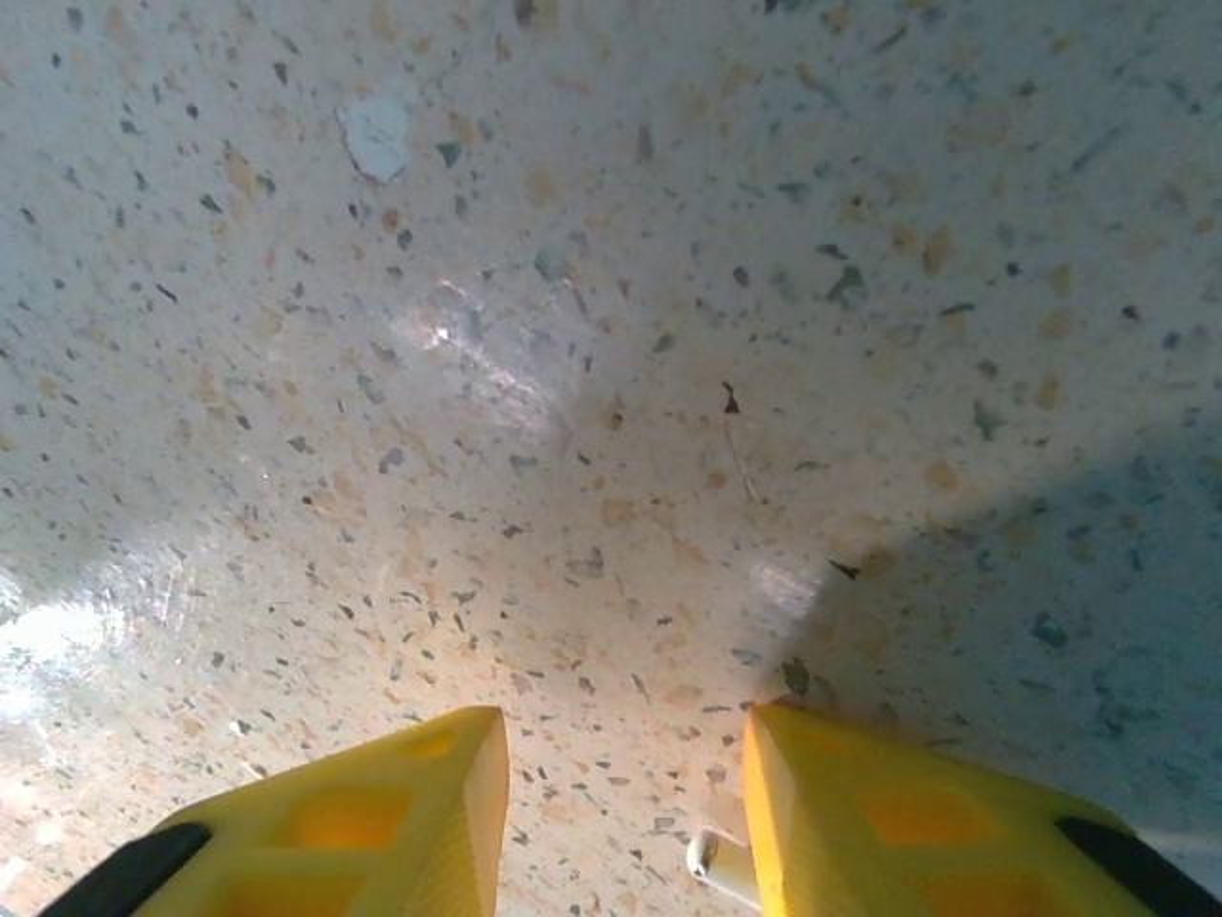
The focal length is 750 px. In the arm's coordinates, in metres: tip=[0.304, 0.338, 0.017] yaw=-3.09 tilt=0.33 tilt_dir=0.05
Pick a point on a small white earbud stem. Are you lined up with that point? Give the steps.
Small white earbud stem: at (722, 870)
Where the gripper would land: (637, 714)
Offset right in the picture: about 0.013 m
Offset up in the picture: about -0.026 m
Picture right, in the arm's axes = (cos(yaw), sin(yaw)) = (cos(-3.09), sin(-3.09)) = (-0.999, -0.052)
Picture up, in the arm's axes = (-sin(yaw), cos(yaw)) = (0.052, -0.999)
Move = offset right * picture right + offset up * picture up = 0.013 * (-0.999, -0.052) + (-0.026) * (0.052, -0.999) = (-0.014, 0.025) m
New position = tip + move = (0.304, 0.338) + (-0.014, 0.025) = (0.290, 0.363) m
Length of the move = sqrt((-0.014)^2 + 0.025^2) = 0.029 m
Lined up (within 0.02 m)? 0.029 >= 0.02, so no
